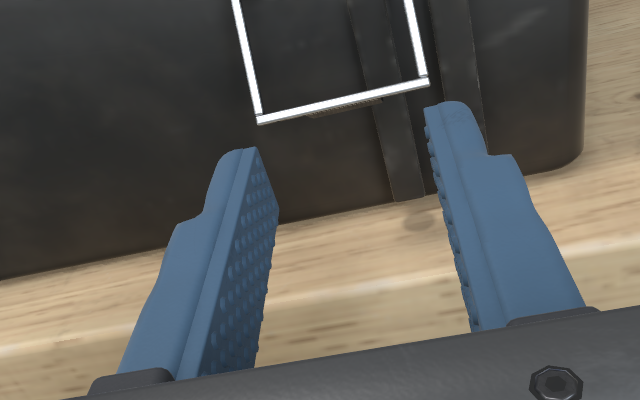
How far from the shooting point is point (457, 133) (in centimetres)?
12.7

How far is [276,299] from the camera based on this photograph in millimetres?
213

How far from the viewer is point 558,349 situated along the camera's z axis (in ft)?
0.197

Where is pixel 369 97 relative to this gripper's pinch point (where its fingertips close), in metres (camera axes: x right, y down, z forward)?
(0.008, -0.021, 0.028)

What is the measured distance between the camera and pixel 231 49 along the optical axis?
0.671ft

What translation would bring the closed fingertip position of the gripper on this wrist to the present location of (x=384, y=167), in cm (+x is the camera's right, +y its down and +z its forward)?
(1.8, -0.3, 7.8)

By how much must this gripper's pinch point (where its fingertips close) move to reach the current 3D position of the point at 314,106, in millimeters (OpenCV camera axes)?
(-9, -18, 31)

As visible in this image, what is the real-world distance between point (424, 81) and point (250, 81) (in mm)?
53

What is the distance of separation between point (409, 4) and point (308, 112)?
0.142 feet

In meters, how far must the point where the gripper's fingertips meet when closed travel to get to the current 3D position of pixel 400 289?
0.069

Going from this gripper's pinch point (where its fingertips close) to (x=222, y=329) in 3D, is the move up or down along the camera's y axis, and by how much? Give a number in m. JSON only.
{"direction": "down", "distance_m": 0.032}

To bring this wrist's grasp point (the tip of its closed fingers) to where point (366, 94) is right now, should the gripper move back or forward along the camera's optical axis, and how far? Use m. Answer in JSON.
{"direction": "forward", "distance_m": 0.029}

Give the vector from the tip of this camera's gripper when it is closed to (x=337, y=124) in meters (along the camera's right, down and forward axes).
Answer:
(-0.001, -0.018, 0.068)

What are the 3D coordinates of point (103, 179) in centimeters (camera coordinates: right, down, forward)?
(-8.5, -0.8, 23.7)

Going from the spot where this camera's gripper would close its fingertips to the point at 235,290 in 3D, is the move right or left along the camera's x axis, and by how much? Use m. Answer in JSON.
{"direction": "left", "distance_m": 0.023}

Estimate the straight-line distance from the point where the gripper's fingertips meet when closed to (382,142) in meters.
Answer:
0.067

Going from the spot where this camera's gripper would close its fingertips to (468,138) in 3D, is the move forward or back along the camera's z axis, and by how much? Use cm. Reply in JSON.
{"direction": "back", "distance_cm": 2.7}

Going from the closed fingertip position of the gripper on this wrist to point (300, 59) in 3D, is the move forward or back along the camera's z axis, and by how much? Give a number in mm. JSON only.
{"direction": "forward", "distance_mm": 54}

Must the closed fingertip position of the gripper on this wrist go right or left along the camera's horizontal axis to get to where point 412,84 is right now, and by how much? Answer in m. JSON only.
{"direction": "right", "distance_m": 0.020}
